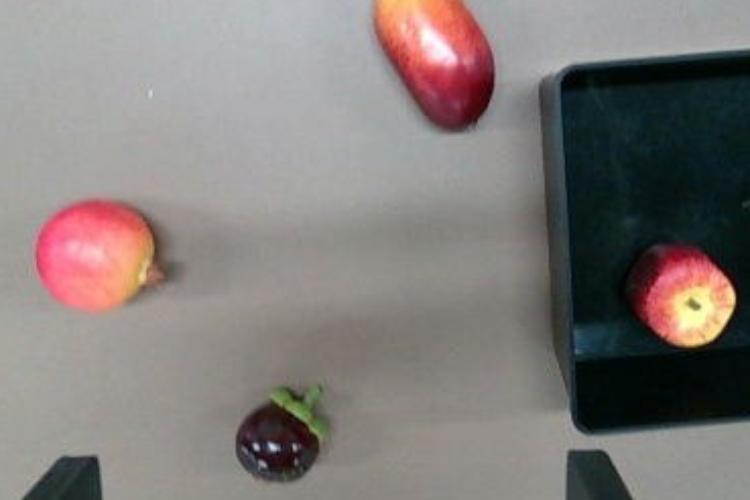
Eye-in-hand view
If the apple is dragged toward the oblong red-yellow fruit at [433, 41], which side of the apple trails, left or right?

right

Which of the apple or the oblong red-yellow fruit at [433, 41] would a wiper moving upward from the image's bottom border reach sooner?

the apple

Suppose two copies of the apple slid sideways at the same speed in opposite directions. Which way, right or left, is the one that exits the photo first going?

right

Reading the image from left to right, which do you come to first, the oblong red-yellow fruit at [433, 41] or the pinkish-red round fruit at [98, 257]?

the pinkish-red round fruit

